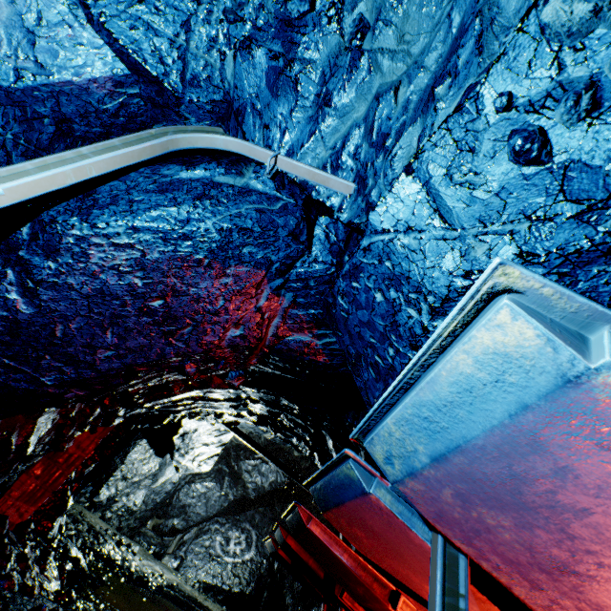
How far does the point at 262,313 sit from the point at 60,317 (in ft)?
5.52

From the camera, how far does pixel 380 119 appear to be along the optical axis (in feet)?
7.43

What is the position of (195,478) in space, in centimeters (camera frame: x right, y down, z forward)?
(-536, 842, 1484)

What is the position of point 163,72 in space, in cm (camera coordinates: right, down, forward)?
(-110, -181, 237)

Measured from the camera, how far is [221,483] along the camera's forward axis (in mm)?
15016

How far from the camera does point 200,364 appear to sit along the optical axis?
320cm

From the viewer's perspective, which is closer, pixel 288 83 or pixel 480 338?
pixel 480 338

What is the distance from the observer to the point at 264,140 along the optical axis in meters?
2.70

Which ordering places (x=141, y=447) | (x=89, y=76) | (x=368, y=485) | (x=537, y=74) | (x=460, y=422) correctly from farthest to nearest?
(x=141, y=447) > (x=368, y=485) > (x=89, y=76) > (x=460, y=422) > (x=537, y=74)

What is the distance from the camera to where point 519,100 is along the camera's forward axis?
1.14m

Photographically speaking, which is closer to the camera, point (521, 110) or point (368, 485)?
point (521, 110)

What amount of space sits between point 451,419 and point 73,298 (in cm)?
283

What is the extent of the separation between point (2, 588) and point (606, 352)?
567cm

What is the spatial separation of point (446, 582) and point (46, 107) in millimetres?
4355

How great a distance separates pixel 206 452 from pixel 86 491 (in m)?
4.39

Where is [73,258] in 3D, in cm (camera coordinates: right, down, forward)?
(-176, -36, 232)

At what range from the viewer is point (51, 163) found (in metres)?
2.03

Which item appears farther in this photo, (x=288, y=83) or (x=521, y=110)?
(x=288, y=83)

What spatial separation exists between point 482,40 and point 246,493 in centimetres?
1796

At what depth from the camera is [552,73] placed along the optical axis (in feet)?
3.43

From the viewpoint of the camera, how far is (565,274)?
107cm

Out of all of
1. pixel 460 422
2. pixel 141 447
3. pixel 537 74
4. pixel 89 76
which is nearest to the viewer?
pixel 537 74

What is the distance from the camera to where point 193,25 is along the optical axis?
91.4 inches
